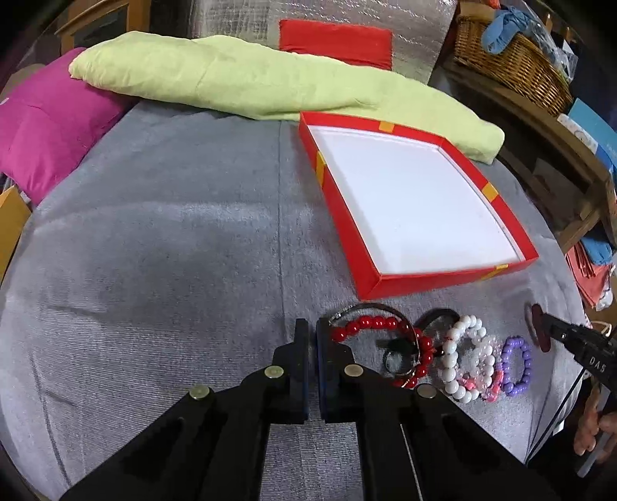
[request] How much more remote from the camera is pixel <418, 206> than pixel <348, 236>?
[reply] Depth difference is 54 millimeters.
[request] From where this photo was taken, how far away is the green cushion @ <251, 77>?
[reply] It's roughly 256 millimeters from the lens.
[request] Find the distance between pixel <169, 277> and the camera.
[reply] Close to 145 millimeters.
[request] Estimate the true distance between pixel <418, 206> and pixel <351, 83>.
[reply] I get 263 millimeters.
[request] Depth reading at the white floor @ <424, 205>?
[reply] Approximately 224 millimeters.
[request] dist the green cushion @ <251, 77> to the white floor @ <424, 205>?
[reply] 294 millimeters or so.
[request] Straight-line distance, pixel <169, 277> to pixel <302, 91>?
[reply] Best guess: 319 millimeters.
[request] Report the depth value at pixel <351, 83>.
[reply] Its depth is about 307 millimeters.
